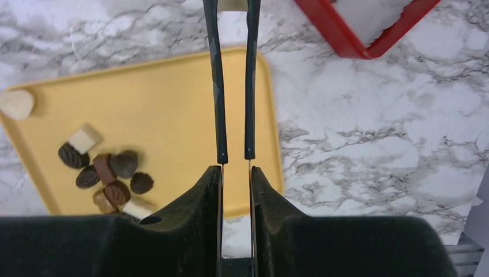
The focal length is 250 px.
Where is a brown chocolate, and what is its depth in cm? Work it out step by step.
Location: (107, 176)
Edge pixels: (100, 154), (108, 183)
Apparent span = √((108 − 100)² + (183 − 154)²) = 30 px
True span ≈ 3.7 cm
Depth = focal length × true span ÷ apparent span = 250 × 3.7 ÷ 30 = 30.8 cm
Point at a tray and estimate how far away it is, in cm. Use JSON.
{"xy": [145, 103], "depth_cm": 29.5}
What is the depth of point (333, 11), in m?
0.229
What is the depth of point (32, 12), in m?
0.256
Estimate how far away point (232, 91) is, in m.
0.300
